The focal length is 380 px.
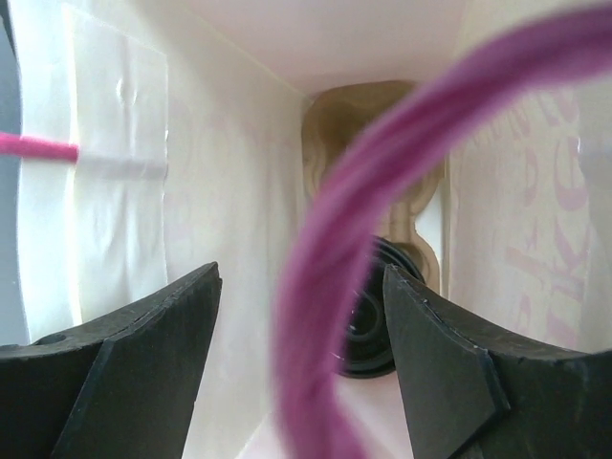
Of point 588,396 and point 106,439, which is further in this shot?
point 106,439

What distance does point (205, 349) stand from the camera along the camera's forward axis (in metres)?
0.129

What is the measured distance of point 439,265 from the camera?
0.351 metres

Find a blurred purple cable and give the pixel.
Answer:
(311, 325)

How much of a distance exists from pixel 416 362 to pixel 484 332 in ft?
0.081

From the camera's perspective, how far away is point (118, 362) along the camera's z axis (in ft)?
0.241

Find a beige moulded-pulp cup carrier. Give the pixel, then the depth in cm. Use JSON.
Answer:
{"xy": [341, 117], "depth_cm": 33.4}

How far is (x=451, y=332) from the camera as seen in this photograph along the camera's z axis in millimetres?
82

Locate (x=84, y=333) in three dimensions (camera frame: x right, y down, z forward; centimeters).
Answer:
(-5.0, 2.3, 8.1)

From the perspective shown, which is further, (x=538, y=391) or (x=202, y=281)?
(x=202, y=281)

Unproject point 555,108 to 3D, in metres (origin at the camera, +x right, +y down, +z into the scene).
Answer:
(0.087, -0.043, 0.134)

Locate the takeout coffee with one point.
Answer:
(371, 335)

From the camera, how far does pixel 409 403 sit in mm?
108

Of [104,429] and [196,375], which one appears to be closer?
[104,429]

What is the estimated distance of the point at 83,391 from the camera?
6.3 centimetres

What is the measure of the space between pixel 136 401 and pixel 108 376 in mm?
15

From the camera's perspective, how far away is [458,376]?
0.231 ft

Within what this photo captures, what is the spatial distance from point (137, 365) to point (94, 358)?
1.6 cm

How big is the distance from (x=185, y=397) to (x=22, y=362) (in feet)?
0.223

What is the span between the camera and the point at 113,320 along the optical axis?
8.9cm
